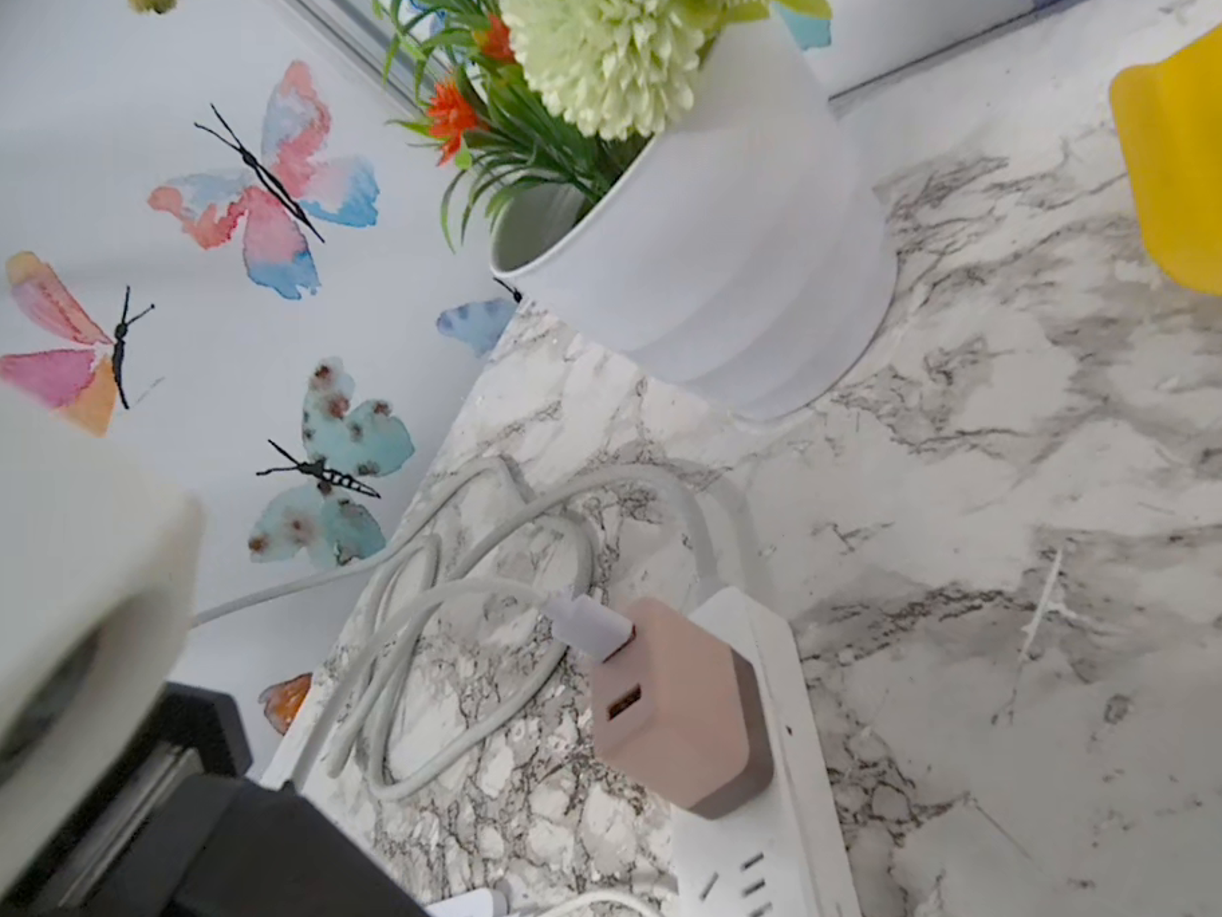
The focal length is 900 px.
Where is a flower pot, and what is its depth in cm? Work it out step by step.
Position in the image: (728, 263)
Edge pixels: (610, 347), (850, 148)
Apparent span = √((850 - 610)² + (347 - 148)²) = 312 px
Physical span ≈ 10.5 cm
Distance from the camera = focal length × physical span / apparent span = 900 × 10.5 / 312 = 30.3 cm
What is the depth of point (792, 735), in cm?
26.0
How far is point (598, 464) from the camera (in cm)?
46.6
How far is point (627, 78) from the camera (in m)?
0.230
